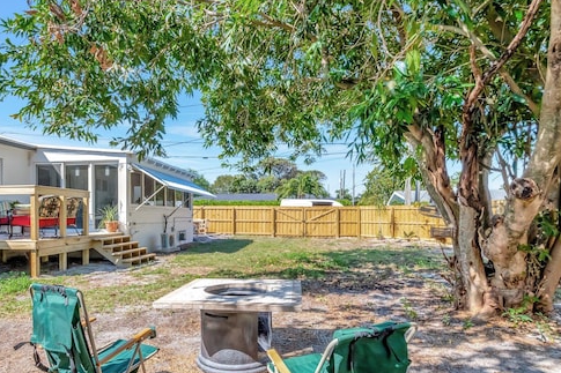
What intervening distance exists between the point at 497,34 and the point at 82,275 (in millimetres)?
8943

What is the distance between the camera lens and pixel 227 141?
765 centimetres

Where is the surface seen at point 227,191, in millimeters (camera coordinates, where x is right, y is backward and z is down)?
(-9227, -61971, 848)

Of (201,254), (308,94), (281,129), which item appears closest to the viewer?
(308,94)

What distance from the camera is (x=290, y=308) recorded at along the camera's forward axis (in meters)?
3.13

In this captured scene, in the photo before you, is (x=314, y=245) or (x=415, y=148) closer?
(x=415, y=148)

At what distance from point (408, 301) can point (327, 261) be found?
15.1 ft

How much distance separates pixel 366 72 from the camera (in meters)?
5.42

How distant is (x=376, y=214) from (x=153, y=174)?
477 inches

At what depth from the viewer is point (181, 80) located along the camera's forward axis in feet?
17.4

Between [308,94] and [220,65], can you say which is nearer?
[220,65]

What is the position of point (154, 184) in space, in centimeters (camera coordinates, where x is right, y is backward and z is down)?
(-466, -1315, -8)

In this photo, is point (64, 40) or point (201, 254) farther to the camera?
point (201, 254)

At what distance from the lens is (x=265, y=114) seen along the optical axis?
7.08 metres

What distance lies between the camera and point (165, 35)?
14.7 feet

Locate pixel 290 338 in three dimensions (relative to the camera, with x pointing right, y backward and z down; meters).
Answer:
(0.12, -4.41, 1.88)

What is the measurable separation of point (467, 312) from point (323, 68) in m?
4.25

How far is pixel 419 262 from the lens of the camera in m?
10.7

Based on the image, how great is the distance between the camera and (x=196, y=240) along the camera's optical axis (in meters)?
17.2

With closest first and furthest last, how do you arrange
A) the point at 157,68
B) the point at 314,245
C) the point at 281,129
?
the point at 157,68 < the point at 281,129 < the point at 314,245

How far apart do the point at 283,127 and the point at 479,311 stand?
16.3 feet

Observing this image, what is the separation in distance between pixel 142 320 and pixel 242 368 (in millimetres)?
2250

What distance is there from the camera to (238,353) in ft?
11.1
